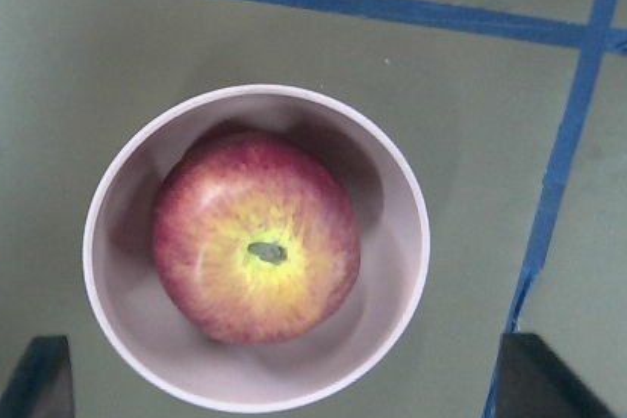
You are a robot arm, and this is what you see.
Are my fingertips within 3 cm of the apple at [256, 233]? no
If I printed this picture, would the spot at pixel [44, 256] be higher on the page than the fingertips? yes
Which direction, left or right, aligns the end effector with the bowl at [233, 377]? left
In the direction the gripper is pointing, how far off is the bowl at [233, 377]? about 0.098 m
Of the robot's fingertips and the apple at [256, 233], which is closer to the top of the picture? the apple at [256, 233]
